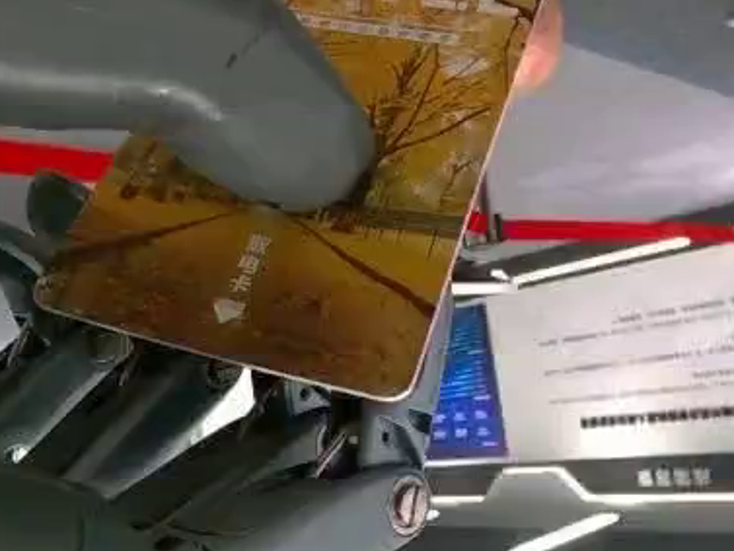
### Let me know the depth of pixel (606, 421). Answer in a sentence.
Pixel (606, 421) sits about 7.70 m away.

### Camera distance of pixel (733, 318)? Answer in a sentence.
It's 6.88 m away.

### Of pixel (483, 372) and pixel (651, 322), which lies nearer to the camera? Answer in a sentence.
Pixel (651, 322) is closest.

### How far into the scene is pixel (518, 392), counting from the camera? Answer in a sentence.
That's 8.32 m.

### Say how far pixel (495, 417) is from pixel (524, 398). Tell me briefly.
~0.42 m

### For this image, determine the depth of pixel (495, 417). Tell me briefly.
8.49 m.

